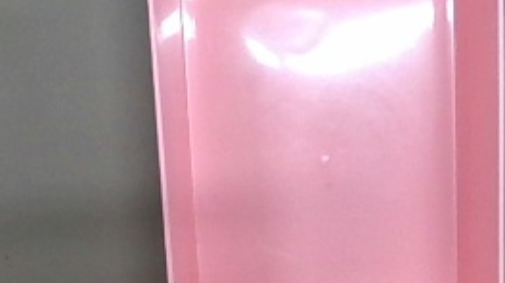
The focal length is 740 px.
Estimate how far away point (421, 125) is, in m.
0.612
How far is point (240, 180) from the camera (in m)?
0.624
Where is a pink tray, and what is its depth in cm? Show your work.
Pixel: (171, 226)
Edge pixels: (161, 173), (503, 156)
Size in the image = √((503 - 161)² + (173 - 156)²) = 342 px
True size ≈ 24.8 cm
Depth = focal length × true size / size in the image = 740 × 24.8 / 342 = 53.7 cm
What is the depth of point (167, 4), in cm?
55.3
